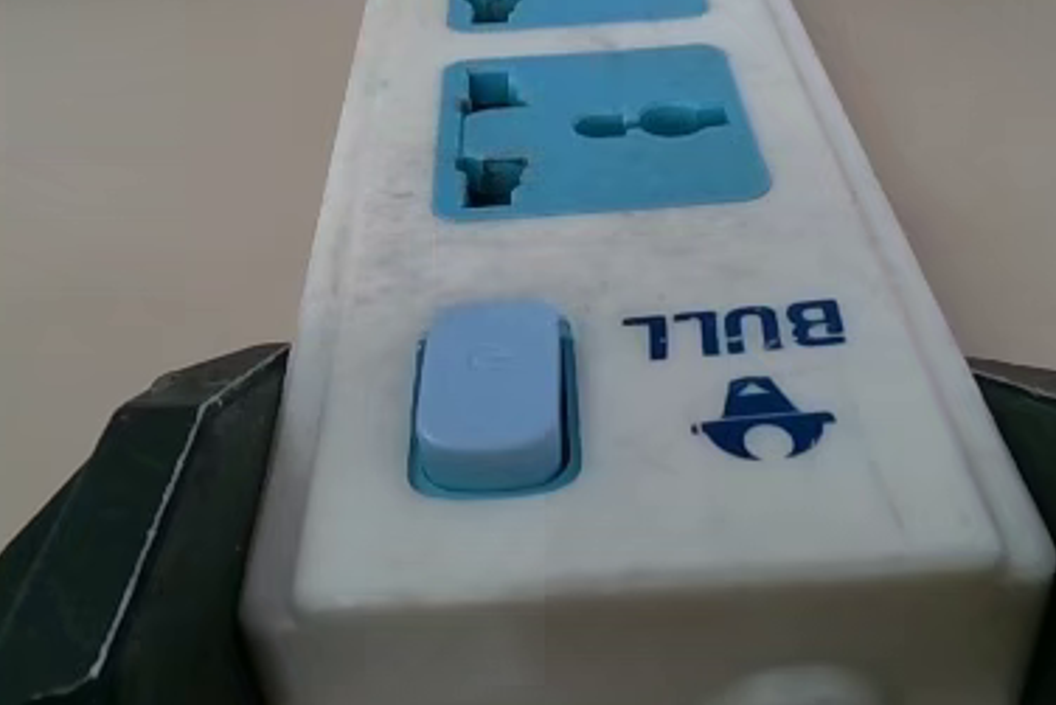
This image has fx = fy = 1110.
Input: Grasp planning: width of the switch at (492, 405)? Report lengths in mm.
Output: 11
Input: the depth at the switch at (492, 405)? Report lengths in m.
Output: 0.08
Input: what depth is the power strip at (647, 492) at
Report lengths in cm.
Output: 8
